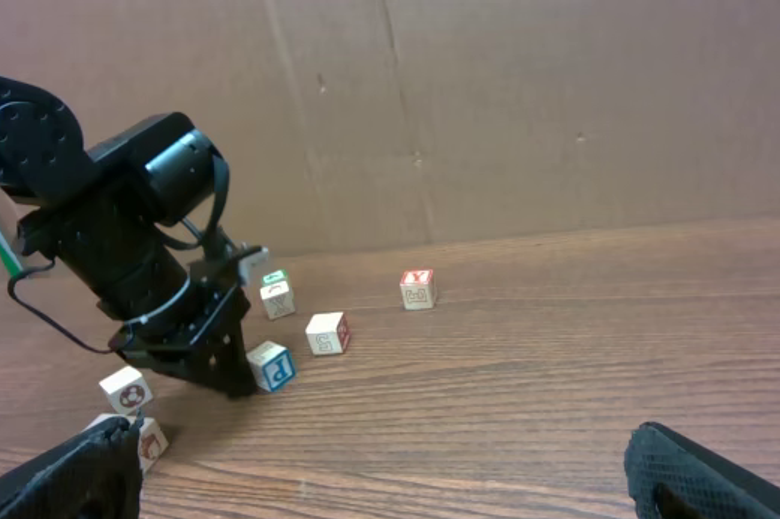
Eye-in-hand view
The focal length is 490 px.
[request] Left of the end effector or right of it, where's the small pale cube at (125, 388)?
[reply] left
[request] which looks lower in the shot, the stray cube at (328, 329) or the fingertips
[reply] the fingertips
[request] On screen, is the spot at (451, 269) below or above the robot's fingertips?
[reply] above
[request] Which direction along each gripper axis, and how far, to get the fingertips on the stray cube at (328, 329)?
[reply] left by 0.064 m; down by 0.168 m; forward by 0.312 m
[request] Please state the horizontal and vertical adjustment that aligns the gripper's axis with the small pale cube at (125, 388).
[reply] left by 0.245 m; down by 0.208 m
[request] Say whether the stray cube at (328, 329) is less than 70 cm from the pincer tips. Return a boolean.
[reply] true
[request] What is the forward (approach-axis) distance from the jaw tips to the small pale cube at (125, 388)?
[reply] 0.275 m
